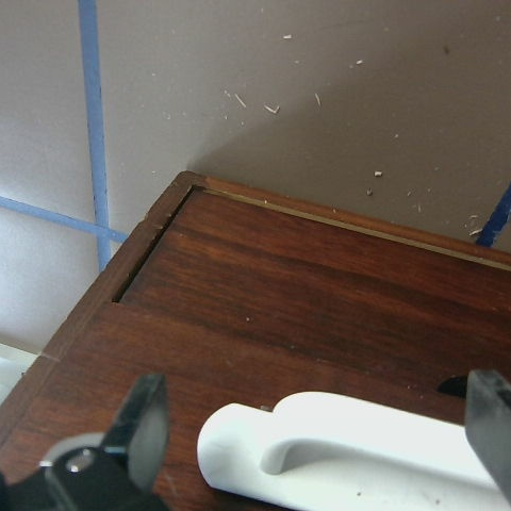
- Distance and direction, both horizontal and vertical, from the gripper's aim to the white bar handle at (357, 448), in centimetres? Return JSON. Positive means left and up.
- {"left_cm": -1.3, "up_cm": -2.2}
